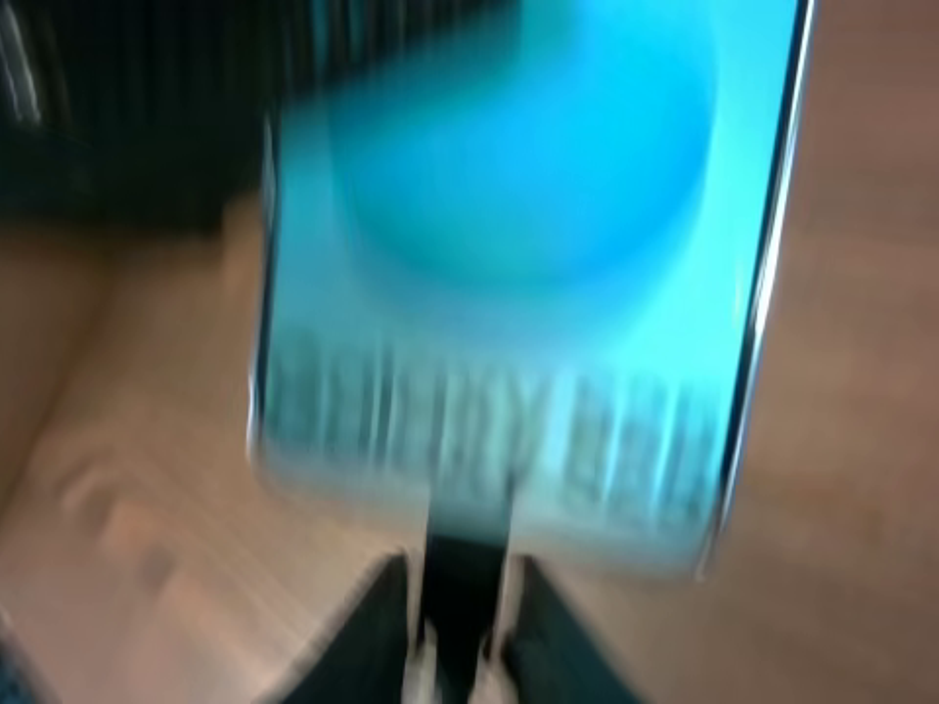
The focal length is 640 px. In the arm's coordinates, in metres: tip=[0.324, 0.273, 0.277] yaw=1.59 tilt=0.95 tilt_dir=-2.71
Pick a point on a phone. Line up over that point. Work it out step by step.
Phone: pixel (523, 184)
Going straight down, the gripper lands at: (737, 613)
Gap right in the image ≈ 0.024 m, after correcting for the viewing angle (in raw pixels, the point is left of the landing spot)
Gap up in the image ≈ 0.047 m
Image right, in the arm's axes = (cos(yaw), sin(yaw)) = (cos(1.59), sin(1.59)) = (-0.019, 1.000)
Image up, in the arm's axes = (-sin(yaw), cos(yaw)) = (-1.000, -0.019)
Move = gap right × image right + gap up × image up = 0.024 × (-0.019, 1.000) + 0.047 × (-1.000, -0.019) = (-0.047, 0.023) m
Goal = tip + move = (0.324, 0.273) + (-0.047, 0.023) = (0.277, 0.296) m
Length of the move = √((-0.047)² + 0.023²) = 0.052 m
Lined up already (within 0.02 m)? 0.052 ≥ 0.02, so no
